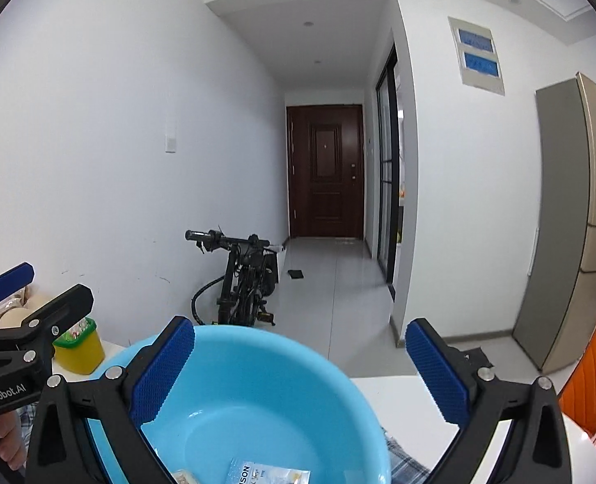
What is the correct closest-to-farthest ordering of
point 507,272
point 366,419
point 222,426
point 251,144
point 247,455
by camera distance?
point 366,419 → point 247,455 → point 222,426 → point 507,272 → point 251,144

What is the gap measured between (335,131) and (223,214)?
264.5 cm

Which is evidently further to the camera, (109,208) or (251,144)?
(251,144)

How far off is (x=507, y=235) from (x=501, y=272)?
0.242 metres

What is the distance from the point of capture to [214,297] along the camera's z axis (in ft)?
5.392

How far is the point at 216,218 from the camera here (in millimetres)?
1692

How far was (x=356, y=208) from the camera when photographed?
12.828ft

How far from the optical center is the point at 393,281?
243.5cm

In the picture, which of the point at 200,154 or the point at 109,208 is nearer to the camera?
the point at 109,208

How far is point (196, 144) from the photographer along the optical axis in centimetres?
135.9

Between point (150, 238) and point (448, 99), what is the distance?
1.678 metres

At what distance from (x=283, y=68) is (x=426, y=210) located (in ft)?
8.600

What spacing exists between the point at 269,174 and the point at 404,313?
220.0cm

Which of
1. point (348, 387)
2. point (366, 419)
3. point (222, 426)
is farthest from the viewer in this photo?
point (222, 426)

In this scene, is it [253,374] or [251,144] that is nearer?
[253,374]

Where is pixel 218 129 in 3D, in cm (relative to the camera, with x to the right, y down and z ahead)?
(-56.7, -80.5, 161.9)

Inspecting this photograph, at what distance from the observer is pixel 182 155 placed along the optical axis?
1227 mm

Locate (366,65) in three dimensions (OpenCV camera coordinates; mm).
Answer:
(824, -2126, 2416)

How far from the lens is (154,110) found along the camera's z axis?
937 millimetres

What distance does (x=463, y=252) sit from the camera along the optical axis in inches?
48.74

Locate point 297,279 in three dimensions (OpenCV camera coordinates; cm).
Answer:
(-0.6, 39.0, 263.8)

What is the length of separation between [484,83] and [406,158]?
0.731 m

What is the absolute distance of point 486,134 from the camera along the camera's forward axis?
1028 millimetres
